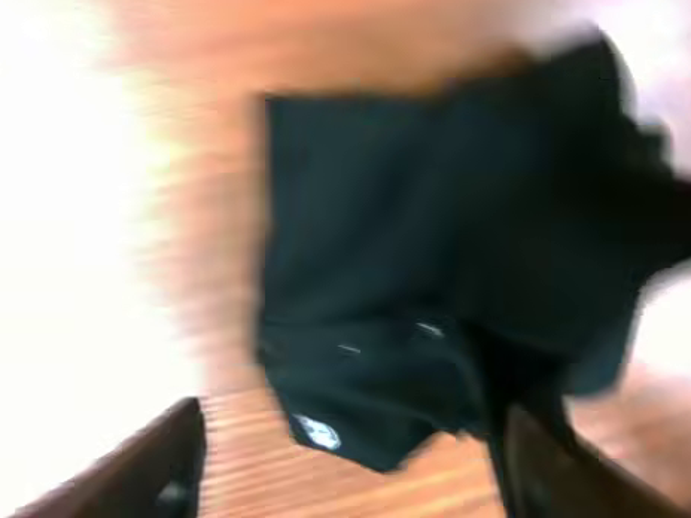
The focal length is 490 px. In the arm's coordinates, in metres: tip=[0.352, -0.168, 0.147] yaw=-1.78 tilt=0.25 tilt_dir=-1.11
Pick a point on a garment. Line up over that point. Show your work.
Garment: at (437, 265)
Spot straight below the gripper: (300, 235)
Gap right in the picture ≈ 0.066 m
Gap up in the picture ≈ -0.017 m
Picture right, in the arm's axes = (cos(yaw), sin(yaw)) = (cos(-1.78), sin(-1.78)) = (-0.208, -0.978)
Picture up, in the arm's axes = (-sin(yaw), cos(yaw)) = (0.978, -0.208)
Move = gap right × picture right + gap up × picture up = 0.066 × (-0.208, -0.978) + (-0.017) × (0.978, -0.208) = (-0.030, -0.061) m
New position = tip + move = (0.352, -0.168) + (-0.030, -0.061) = (0.322, -0.229) m
Length of the move = √((-0.030)² + (-0.061)²) = 0.068 m
Already lined up (within 0.02 m)? 0.068 ≥ 0.02, so no
